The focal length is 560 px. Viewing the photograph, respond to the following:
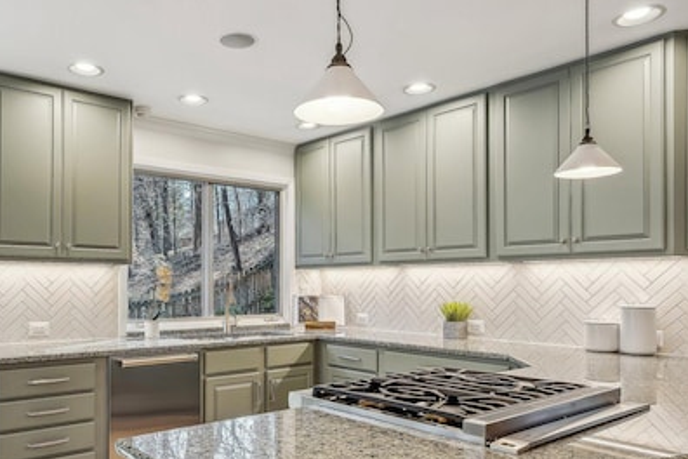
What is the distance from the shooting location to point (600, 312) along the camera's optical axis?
3.37m

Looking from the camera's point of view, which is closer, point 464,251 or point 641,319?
point 641,319

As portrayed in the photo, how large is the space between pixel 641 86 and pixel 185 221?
9.78 ft

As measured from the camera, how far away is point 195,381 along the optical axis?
11.0 feet

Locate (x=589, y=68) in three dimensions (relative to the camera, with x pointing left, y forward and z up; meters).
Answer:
(-1.25, 3.25, 0.82)

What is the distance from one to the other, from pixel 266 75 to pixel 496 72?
4.26ft

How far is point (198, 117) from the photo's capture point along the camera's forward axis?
13.3 feet

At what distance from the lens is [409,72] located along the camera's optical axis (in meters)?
3.38

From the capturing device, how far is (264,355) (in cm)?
377

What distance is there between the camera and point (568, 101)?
3314 millimetres

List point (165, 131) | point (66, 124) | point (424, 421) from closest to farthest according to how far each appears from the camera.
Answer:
point (424, 421) < point (66, 124) < point (165, 131)

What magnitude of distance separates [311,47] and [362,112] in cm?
134

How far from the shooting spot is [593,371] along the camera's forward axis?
2.43m

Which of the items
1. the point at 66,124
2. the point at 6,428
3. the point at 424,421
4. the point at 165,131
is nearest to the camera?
the point at 424,421

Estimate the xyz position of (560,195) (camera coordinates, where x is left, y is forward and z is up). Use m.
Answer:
(-1.15, 3.30, 0.17)

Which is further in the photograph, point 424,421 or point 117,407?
point 117,407

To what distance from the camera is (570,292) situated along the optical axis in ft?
11.5

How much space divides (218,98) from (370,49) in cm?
113

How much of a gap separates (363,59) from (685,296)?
2.03 meters

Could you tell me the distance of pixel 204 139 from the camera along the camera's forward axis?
4316 millimetres

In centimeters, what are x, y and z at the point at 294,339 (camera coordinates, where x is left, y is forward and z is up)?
(36, 391, -78)

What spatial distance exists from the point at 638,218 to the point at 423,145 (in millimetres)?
1428

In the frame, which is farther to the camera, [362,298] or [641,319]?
[362,298]
